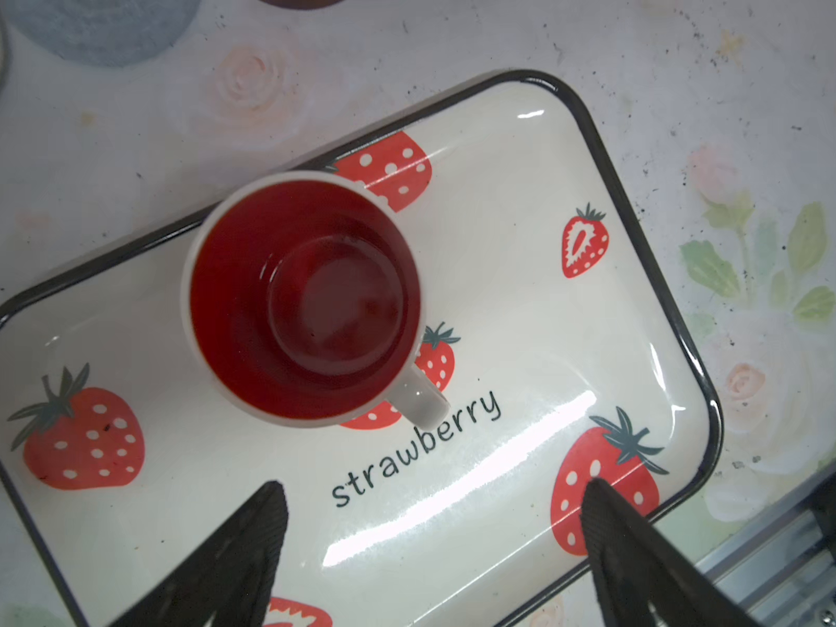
To center on the shiny cream strawberry tray located at (649, 259), the arm must translate right.
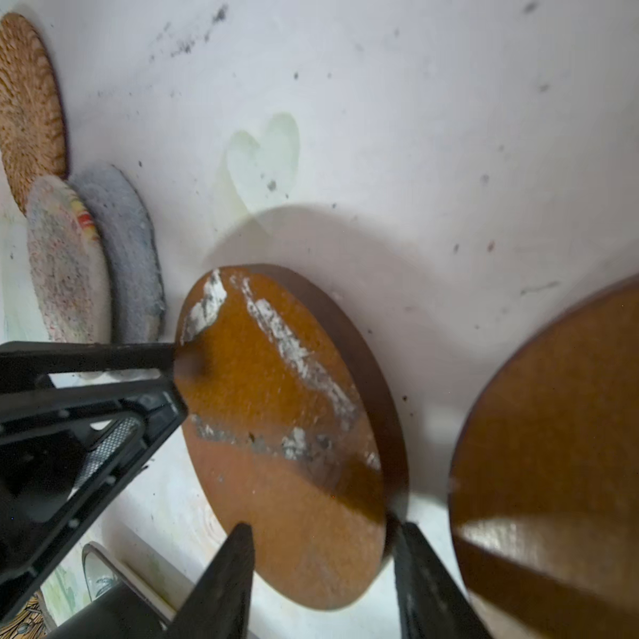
To center on the rattan coaster located at (30, 105), the arm must translate left.
